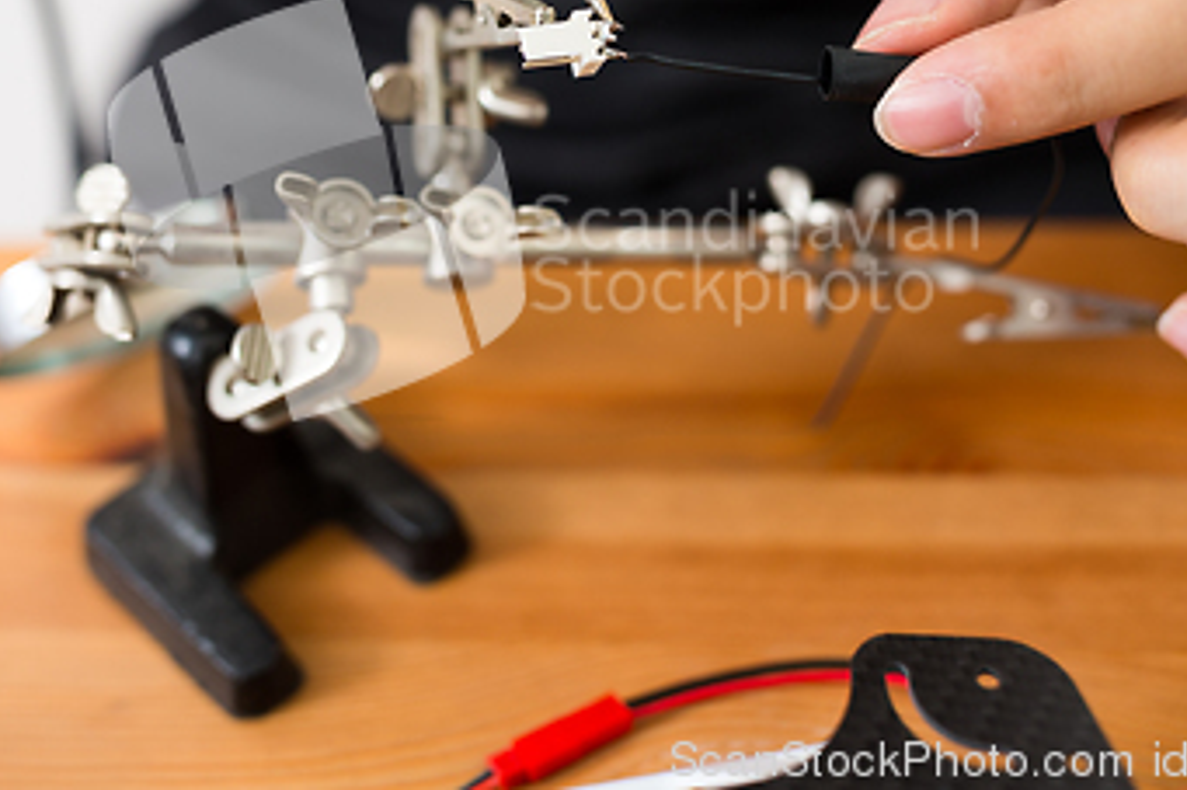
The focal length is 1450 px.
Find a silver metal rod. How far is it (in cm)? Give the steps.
Location: (415, 245)
Opposite edges: (151, 245), (757, 245)
Span in pixels = 757 - 151 = 606 px
Actual span ≈ 11.2 cm
Depth = focal length × actual span / span in pixels = 1450 × 11.2 / 606 = 26.8 cm
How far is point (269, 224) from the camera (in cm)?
26.6
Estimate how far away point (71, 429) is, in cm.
33.9
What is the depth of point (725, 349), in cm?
35.7
